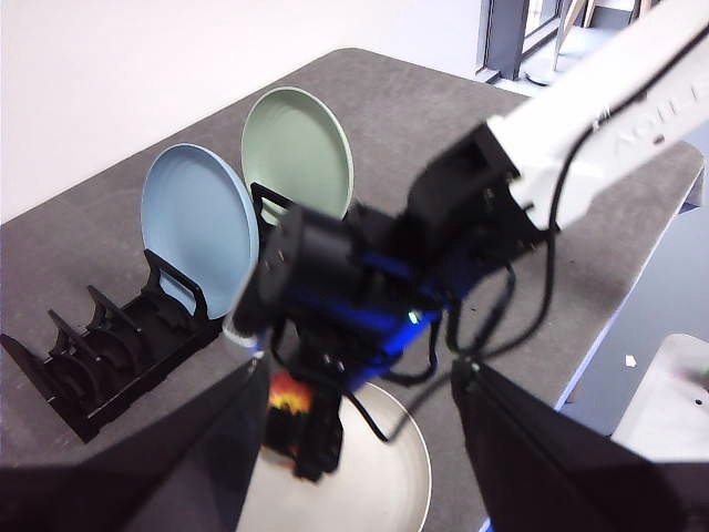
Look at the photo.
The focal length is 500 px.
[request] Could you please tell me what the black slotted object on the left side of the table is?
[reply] A plate rack
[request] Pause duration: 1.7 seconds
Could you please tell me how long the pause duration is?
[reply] The pause duration is 1.7 seconds.
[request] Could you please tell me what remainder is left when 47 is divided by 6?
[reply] A remainder of 5
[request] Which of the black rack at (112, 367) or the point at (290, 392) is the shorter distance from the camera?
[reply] The nearer one is the point at (290, 392).
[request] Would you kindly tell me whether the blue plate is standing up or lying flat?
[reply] The blue plate is standing up on its edge.
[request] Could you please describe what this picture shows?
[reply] A robot arm with a black gripper reaches over a plate on a dark grey table, near a rack holding other plates.
